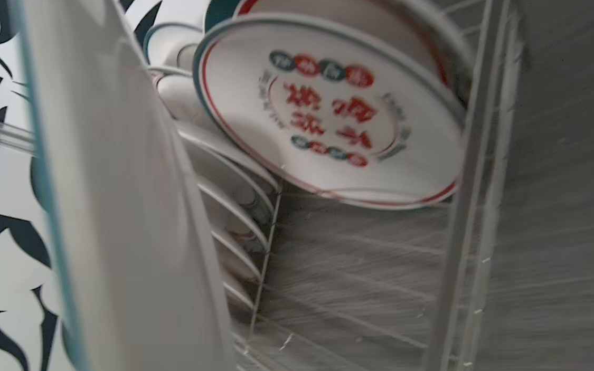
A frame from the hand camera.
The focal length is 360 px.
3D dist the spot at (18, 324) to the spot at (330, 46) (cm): 69.2
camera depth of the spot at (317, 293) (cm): 35.1
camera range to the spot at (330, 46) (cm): 20.8
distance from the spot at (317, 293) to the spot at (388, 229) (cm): 9.1
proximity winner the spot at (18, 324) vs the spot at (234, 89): spot at (234, 89)
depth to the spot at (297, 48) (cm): 22.2
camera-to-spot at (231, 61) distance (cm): 24.9
